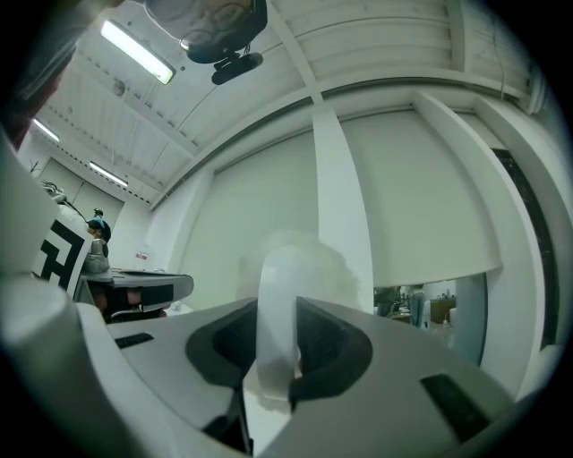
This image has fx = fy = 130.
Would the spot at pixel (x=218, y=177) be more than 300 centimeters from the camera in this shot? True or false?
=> false
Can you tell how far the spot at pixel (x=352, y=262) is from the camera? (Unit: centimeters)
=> 48.2 centimeters
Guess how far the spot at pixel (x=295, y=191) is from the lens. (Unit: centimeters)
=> 100.3 centimeters
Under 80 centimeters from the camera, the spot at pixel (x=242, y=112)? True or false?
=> false
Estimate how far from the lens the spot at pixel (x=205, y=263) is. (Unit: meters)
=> 1.146 meters
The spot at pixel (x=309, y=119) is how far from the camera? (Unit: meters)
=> 1.277 meters
